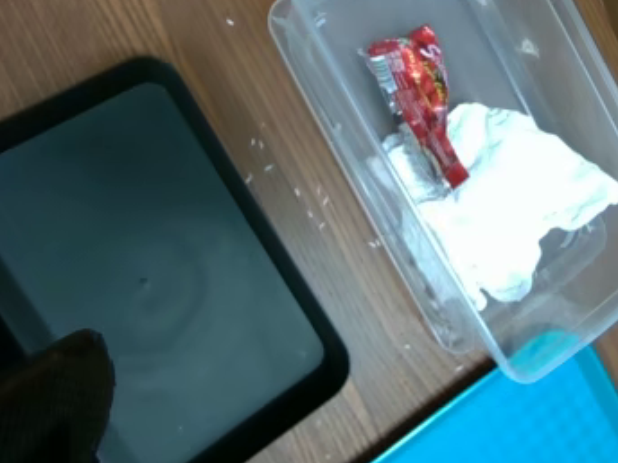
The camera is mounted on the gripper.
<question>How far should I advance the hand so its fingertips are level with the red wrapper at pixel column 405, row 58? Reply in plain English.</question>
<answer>The approach depth from the fingertips to the red wrapper is about 387 millimetres.</answer>
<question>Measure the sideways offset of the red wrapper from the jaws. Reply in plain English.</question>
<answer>The lateral move that lines the hand up with the red wrapper is 8 millimetres right.</answer>
